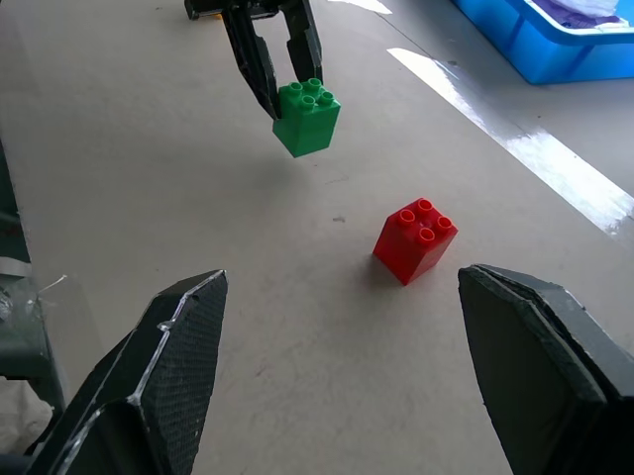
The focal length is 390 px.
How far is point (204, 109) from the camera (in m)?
0.300
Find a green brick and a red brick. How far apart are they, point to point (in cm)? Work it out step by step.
Green brick: at (306, 117), depth ≈ 23.4 cm
Red brick: at (416, 237), depth ≈ 20.8 cm
Difference across the image ≈ 9.4 cm
Depth difference = 23.4 - 20.8 = 2.6 cm
Total distance = √(difference across the image² + depth difference²) = √(9.4² + 2.6²) = 9.8 cm
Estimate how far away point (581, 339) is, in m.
0.063
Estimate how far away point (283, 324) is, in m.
0.208
